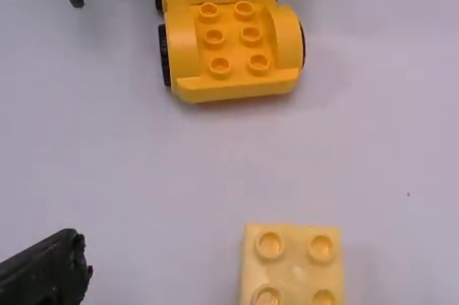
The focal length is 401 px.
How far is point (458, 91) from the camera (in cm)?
20.7
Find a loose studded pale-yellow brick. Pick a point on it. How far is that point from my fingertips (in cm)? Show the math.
Where the fingertips would meet: pixel (280, 250), depth ≈ 9.5 cm
Loose studded pale-yellow brick: pixel (295, 288), depth ≈ 12.2 cm
Ahead = object depth − fingertip depth = 12.2 − 9.5 = 2.7 cm
Right of the fingertips ≈ 0.5 cm
Down from the fingertips ≈ 2.2 cm
Straight-line distance = √(ahead² + right² + down²) = √(2.7² + 0.5² + 2.2²) = 3.5 cm
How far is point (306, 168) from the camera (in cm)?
16.8
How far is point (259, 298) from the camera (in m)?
0.119
